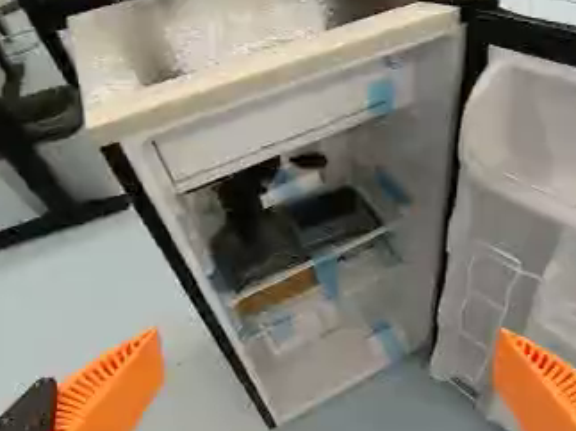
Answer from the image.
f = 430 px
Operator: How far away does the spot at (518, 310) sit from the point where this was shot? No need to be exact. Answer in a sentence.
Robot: In camera coordinates, the spot at (518, 310) has a depth of 603 mm.
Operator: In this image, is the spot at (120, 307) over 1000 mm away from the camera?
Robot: yes
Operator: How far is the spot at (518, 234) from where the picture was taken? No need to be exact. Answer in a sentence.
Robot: Measured from the camera, the spot at (518, 234) is 538 mm away.
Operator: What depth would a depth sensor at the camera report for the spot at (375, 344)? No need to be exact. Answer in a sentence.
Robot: The z-distance from the camera to the spot at (375, 344) is 1008 mm.
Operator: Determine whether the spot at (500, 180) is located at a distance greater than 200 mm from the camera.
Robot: yes
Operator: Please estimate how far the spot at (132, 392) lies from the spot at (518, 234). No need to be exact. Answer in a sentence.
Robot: The distance separating the spot at (132, 392) and the spot at (518, 234) is roughly 528 mm.
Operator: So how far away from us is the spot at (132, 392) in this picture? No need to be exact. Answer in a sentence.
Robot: The distance between the camera and the spot at (132, 392) comes out to 158 mm.
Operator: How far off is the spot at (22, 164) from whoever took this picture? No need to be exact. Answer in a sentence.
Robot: By my estimate, the spot at (22, 164) is 1395 mm from the camera.
